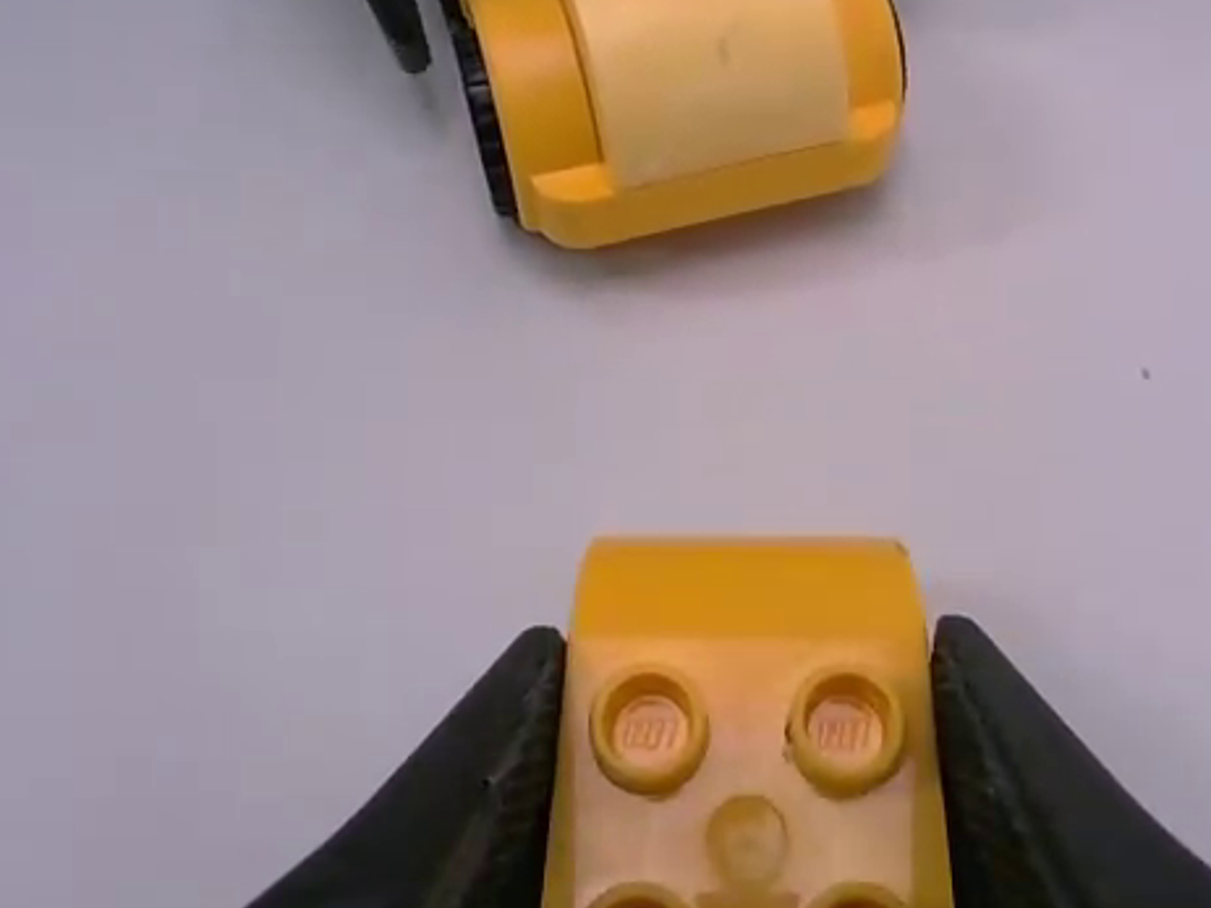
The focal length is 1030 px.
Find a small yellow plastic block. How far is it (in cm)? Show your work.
Location: (746, 768)
Edges: (563, 731), (932, 731)
Apparent span = 932 - 563 = 369 px
True span ≈ 3.0 cm
Distance = focal length · true span / apparent span = 1030 · 3.0 / 369 = 8.4 cm
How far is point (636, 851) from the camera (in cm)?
7.9
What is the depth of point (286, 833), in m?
0.104
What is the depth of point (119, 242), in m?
0.152
